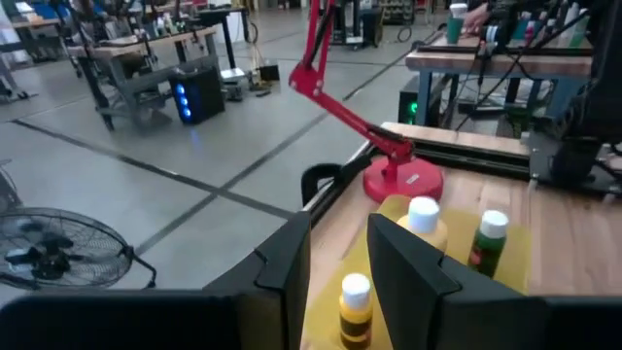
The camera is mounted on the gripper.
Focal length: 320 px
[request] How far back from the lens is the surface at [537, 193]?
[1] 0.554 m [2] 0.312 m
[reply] [1] 0.554 m
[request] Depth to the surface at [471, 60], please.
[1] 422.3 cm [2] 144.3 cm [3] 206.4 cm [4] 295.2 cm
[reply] [2] 144.3 cm
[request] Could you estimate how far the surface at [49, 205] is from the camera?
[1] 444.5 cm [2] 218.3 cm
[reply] [2] 218.3 cm
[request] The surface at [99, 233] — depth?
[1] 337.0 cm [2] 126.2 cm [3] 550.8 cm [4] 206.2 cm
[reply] [2] 126.2 cm
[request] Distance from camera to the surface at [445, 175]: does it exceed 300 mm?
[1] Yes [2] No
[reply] [1] Yes
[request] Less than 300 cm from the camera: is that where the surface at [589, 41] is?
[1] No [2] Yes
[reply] [2] Yes
